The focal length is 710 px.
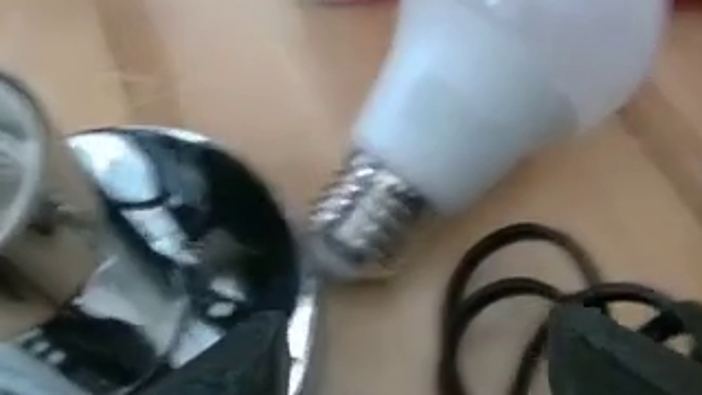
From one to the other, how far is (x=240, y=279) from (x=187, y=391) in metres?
0.075

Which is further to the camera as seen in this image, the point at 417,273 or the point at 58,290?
the point at 417,273

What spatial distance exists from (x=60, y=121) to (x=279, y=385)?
0.139 m

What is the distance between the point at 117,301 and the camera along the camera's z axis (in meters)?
0.130

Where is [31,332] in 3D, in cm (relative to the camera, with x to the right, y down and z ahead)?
(-5.4, 2.3, 11.9)

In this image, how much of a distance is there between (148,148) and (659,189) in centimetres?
12.2

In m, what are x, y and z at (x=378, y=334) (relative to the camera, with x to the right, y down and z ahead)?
(0.006, 0.032, 0.163)

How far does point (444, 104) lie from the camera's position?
0.147 m

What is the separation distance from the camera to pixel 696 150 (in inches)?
6.98

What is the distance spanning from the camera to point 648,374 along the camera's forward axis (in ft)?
0.257

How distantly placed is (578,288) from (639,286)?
14 millimetres

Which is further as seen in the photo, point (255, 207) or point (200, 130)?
point (200, 130)

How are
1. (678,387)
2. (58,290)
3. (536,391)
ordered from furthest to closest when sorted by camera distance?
1. (536,391)
2. (58,290)
3. (678,387)

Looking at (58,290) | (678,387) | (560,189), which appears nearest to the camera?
(678,387)

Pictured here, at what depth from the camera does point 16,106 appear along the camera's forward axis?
111 mm

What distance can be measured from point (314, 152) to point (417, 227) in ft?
0.141

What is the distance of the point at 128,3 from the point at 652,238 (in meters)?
0.164

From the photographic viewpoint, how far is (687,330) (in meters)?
0.146

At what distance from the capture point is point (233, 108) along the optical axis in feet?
0.650

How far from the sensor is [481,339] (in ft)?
0.525

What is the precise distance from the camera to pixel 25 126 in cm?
11.1

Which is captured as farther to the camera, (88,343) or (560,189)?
(560,189)

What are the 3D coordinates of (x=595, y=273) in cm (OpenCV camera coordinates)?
(5.6, 1.8, 16.4)
